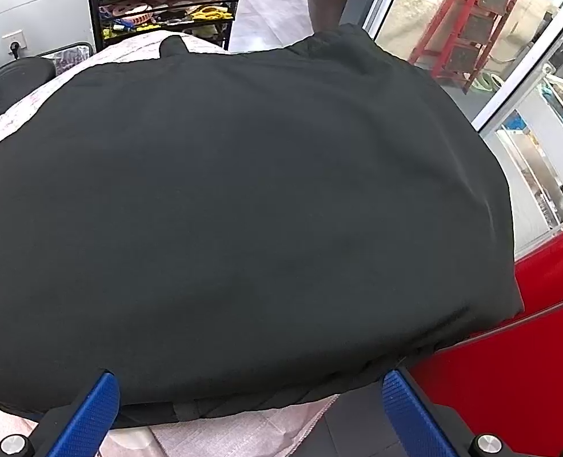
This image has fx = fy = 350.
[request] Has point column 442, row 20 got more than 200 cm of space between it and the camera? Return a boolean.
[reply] false
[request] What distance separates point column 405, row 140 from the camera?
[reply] 20.0 cm
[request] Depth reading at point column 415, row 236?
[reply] 17.8 cm
